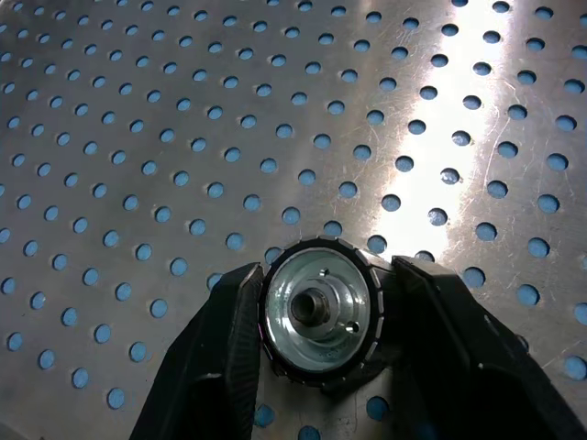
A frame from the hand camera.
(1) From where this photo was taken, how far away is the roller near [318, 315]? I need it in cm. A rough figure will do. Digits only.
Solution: 9
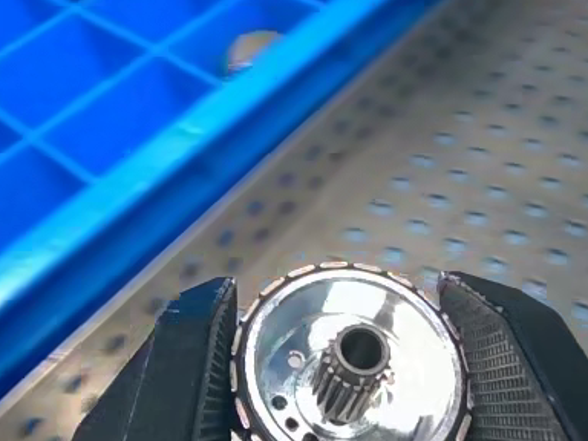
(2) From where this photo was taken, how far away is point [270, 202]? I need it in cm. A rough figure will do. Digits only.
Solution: 21
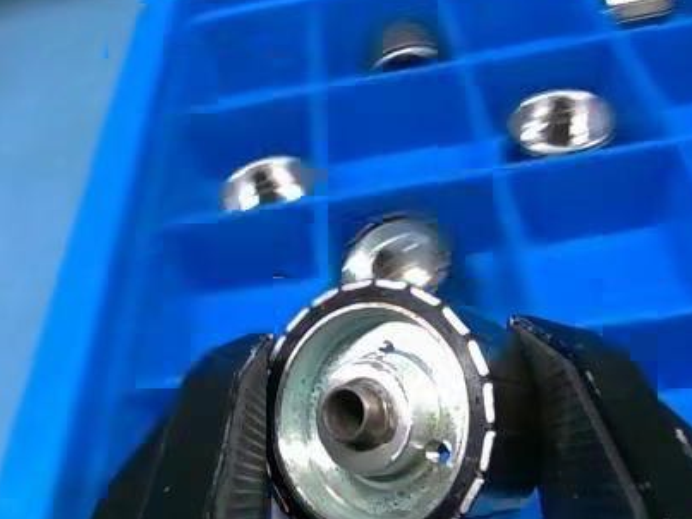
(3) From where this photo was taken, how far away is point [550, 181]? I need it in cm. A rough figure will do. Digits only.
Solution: 20
